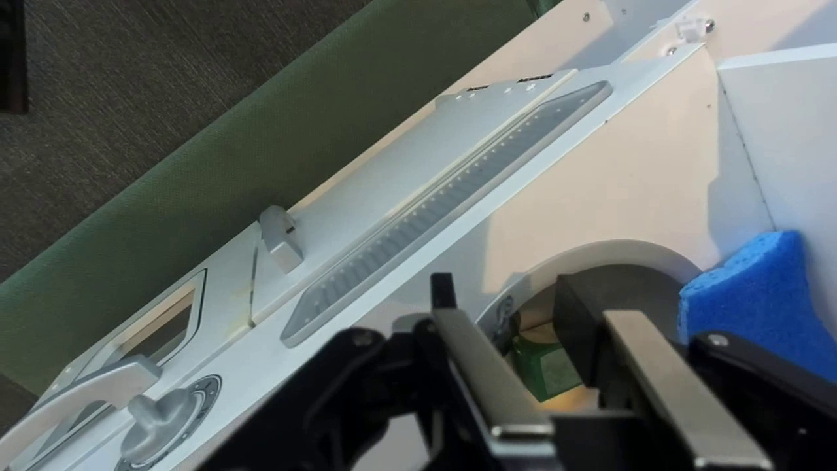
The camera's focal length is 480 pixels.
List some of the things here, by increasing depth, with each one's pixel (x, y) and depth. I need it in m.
blue sponge: [760, 296], 0.214 m
green plastic object: [391, 58], 0.569 m

